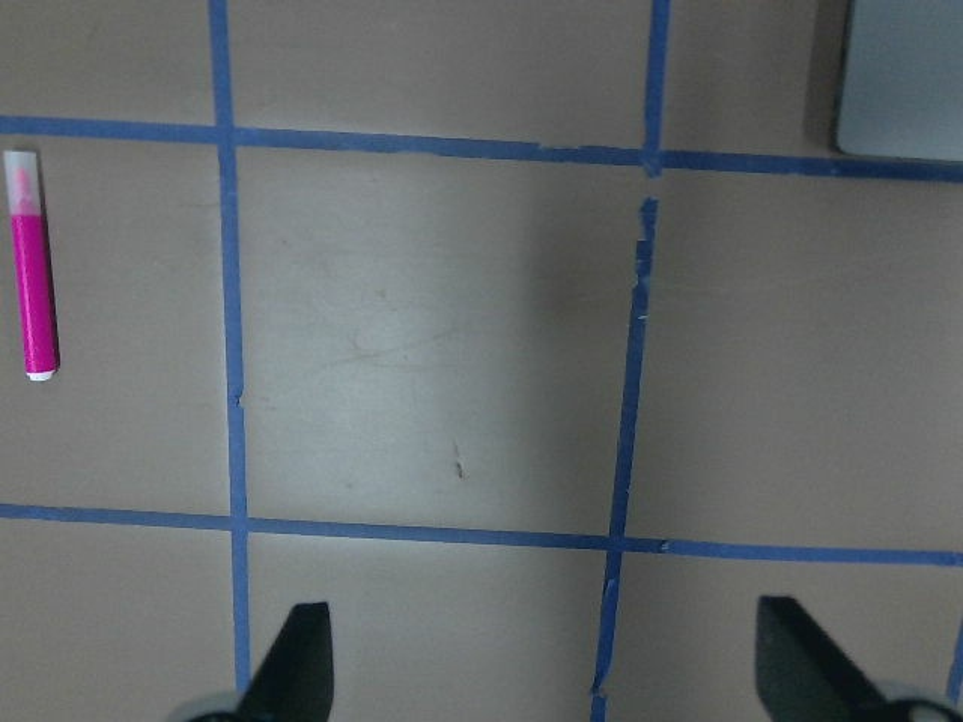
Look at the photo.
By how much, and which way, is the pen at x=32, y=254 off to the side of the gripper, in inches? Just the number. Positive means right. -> -10.9
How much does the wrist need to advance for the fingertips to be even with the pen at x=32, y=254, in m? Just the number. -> 0.252
